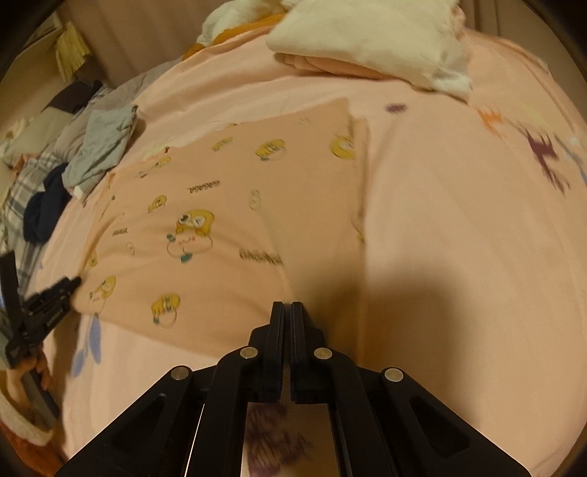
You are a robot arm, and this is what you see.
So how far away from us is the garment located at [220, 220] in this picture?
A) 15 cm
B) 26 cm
A) 15 cm
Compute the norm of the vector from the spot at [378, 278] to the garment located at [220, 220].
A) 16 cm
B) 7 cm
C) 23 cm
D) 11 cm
D) 11 cm
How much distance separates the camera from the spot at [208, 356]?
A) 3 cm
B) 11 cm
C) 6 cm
B) 11 cm
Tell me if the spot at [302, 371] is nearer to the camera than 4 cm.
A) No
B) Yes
A) No
